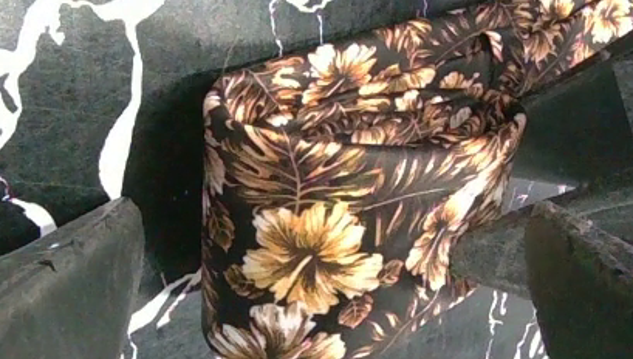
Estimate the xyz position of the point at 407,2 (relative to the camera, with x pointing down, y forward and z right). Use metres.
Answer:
(-0.051, 0.187, 0.026)

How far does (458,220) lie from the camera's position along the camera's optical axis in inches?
6.43

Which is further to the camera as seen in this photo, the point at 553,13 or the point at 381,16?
the point at 553,13

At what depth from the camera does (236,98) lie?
0.478 ft

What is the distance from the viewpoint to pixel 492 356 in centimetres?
30.1

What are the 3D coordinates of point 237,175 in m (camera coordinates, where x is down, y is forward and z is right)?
(-0.001, 0.138, -0.016)

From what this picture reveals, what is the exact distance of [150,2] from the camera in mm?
138

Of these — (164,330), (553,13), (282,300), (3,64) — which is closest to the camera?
(3,64)

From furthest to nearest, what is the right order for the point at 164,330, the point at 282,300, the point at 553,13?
the point at 553,13 > the point at 164,330 > the point at 282,300

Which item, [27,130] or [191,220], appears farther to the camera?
[191,220]

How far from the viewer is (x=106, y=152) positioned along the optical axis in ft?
0.471

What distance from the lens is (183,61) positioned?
0.485ft

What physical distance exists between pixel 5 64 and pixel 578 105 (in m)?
0.156

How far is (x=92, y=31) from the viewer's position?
0.433 ft

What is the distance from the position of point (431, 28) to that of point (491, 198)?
5.4 cm

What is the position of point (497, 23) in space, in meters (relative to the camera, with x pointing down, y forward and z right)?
(-0.049, 0.206, 0.057)

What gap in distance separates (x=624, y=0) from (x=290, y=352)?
7.67 inches

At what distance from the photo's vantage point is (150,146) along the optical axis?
15.0cm

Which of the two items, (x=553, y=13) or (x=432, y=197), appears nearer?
(x=432, y=197)

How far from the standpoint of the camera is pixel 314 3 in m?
0.166

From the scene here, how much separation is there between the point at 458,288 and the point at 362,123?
50mm

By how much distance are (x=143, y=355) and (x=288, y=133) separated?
0.072 m

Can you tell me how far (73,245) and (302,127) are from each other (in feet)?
0.191
